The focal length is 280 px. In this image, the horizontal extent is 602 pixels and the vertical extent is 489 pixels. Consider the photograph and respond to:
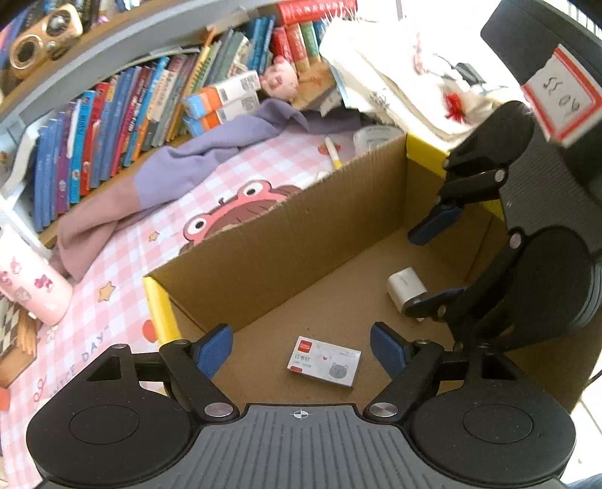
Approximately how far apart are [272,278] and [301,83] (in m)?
0.451

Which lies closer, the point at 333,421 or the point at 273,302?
the point at 333,421

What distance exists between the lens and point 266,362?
0.758 ft

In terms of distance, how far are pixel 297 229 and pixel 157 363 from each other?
0.476ft

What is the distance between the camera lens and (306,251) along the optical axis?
0.757ft

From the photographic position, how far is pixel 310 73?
19.12 inches

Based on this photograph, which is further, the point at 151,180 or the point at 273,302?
the point at 151,180

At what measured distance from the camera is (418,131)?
313 millimetres

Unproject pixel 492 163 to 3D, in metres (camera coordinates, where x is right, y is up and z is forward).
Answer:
(0.107, 0.054, 0.126)

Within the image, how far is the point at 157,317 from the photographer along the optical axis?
0.141 metres

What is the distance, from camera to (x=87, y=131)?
0.366 m

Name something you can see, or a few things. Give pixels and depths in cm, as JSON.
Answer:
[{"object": "staple box", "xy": [324, 361], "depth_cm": 20.8}, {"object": "cardboard box", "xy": [286, 240], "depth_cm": 20.9}]

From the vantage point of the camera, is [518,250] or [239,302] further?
[239,302]

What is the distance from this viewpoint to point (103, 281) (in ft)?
1.089

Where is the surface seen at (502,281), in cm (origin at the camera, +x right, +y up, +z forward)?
(9.4, -1.0, 10.8)

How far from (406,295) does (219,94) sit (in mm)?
439

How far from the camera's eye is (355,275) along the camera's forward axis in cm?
26.8

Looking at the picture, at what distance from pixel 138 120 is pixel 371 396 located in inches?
22.05
